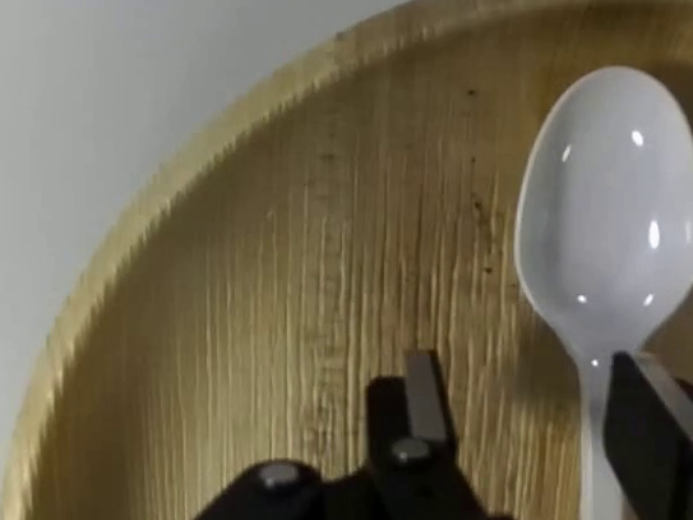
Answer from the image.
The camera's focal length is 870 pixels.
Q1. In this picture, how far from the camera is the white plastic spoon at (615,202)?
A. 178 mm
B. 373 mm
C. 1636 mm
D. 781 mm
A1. A

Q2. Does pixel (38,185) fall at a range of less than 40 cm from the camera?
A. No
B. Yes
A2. B

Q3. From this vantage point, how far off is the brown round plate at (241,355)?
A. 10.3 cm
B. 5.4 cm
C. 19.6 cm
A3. C

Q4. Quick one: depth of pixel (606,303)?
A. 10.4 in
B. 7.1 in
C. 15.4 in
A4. B

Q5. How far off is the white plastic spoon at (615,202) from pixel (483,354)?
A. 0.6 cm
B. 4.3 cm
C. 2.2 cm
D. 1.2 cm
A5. B

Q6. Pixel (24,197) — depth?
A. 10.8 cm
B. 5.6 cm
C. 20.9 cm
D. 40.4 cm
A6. C

